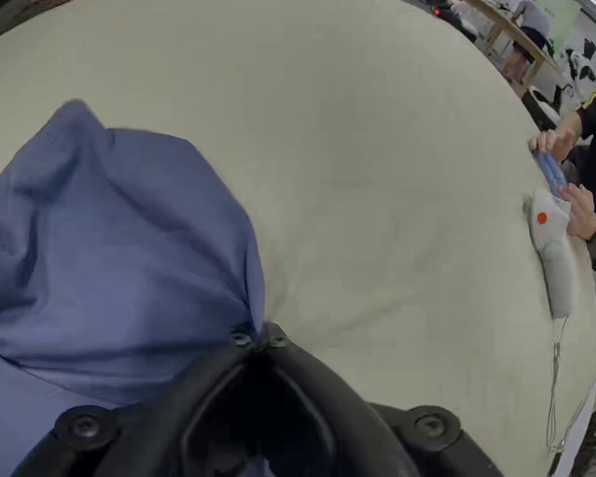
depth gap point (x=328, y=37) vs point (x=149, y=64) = 7.1 centimeters
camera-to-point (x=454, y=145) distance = 21.0 centimeters
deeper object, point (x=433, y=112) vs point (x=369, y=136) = Point (x=433, y=112)
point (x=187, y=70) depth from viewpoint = 16.7 centimeters
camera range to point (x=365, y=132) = 18.5 centimeters
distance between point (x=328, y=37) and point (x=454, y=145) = 19.0 centimeters
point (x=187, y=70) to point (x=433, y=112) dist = 24.7 centimeters
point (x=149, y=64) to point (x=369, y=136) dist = 21.1 centimeters
